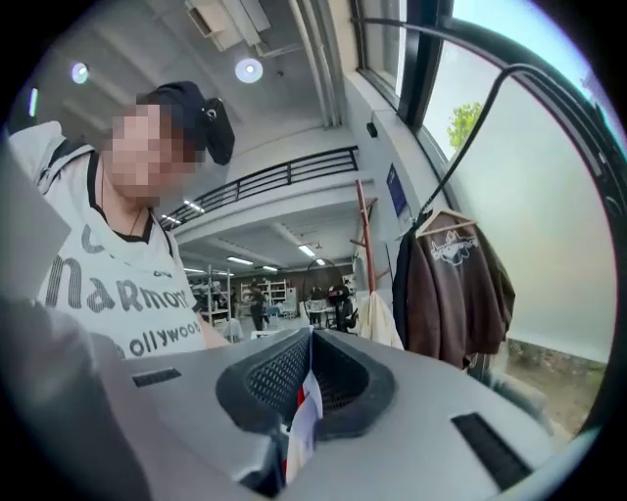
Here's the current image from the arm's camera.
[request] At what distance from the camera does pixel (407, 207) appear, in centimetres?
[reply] 111
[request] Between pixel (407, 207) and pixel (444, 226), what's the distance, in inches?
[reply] 23
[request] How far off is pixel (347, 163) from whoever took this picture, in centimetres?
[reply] 250
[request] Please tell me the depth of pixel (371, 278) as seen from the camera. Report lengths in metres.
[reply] 0.69
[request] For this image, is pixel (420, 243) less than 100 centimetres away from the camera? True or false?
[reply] true
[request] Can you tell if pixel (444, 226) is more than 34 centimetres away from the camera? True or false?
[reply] true
